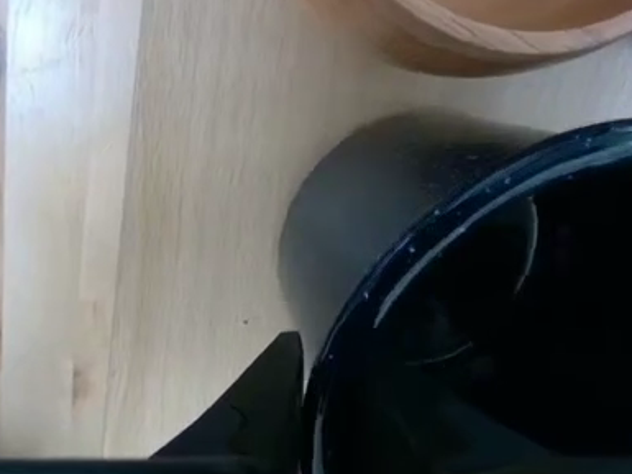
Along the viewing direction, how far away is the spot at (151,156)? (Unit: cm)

15.2

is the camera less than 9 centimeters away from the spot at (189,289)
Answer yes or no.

no

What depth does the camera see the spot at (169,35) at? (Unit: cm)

14.3

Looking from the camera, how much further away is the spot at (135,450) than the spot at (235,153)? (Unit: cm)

2.4

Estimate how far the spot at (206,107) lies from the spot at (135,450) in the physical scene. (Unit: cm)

12.1

